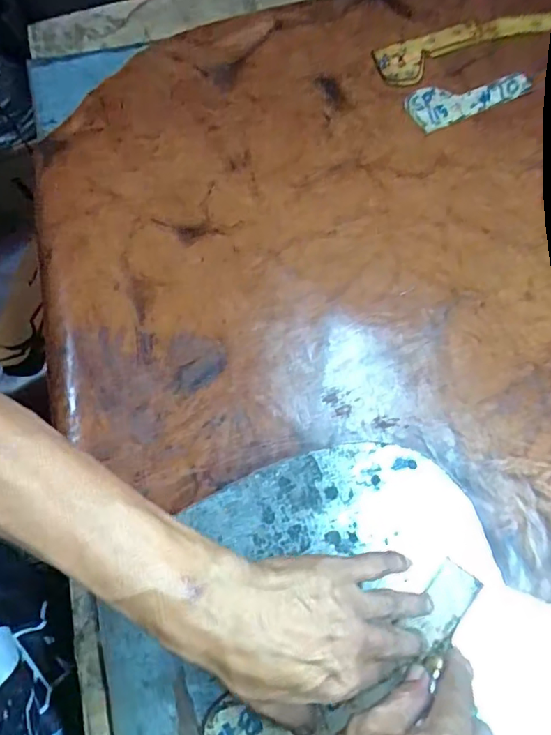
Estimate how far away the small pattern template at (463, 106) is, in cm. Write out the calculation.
Edges: (410, 117), (524, 73)
Physical size ~ 12.6 cm
Apparent size = sqrt((524 - 410)**2 + (117 - 73)**2) = 122 px
Focal length ~ 540 px
Depth = focal length * physical size / apparent size = 540 * 12.6 / 122 = 55.8 cm
